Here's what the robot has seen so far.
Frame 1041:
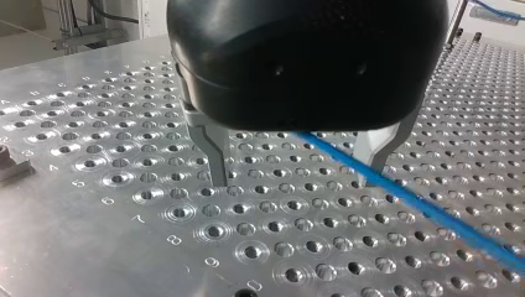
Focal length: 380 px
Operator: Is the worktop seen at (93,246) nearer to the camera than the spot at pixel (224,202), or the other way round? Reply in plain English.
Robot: That's the worktop seen at (93,246).
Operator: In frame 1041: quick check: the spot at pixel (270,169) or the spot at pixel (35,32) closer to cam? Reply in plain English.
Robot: Pretty sure it's the spot at pixel (270,169).
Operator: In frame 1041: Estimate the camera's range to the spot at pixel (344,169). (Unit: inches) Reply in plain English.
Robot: Somewhere near 9.0 inches.
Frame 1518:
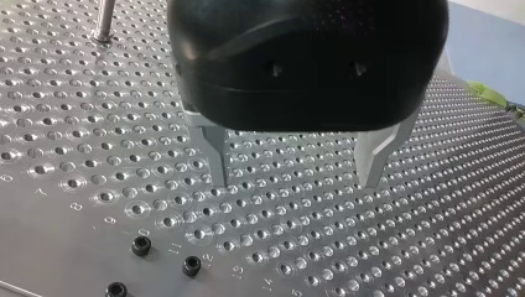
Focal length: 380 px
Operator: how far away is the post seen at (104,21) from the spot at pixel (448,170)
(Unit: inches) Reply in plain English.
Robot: Looks like 15.9 inches.
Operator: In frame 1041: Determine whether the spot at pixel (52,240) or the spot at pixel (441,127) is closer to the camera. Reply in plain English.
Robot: The spot at pixel (52,240) is closest.
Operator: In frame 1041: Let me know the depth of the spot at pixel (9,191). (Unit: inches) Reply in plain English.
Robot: 6.8 inches.
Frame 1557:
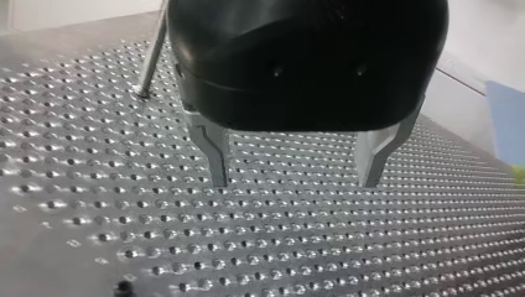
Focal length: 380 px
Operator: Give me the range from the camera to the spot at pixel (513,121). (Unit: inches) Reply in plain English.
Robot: Estimated at 38.8 inches.
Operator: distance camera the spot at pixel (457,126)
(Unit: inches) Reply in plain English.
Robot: Roughly 47.1 inches.
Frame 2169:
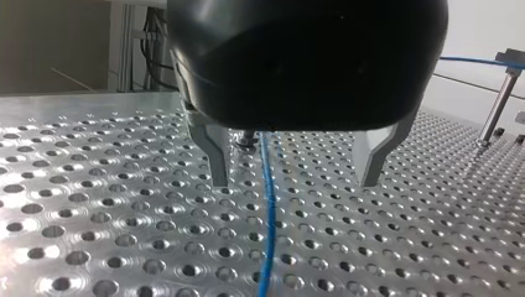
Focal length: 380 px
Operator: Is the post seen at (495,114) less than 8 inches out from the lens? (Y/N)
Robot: N
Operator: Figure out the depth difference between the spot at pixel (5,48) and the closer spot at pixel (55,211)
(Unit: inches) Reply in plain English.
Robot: Something like 75.0 inches.
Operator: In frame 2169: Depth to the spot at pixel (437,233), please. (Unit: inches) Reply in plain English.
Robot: I'd estimate 9.0 inches.
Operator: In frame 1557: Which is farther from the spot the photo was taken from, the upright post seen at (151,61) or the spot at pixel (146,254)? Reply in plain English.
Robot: The upright post seen at (151,61), I'd say.
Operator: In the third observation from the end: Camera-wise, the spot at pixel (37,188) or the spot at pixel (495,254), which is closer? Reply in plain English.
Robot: The spot at pixel (37,188) is nearer the lens.
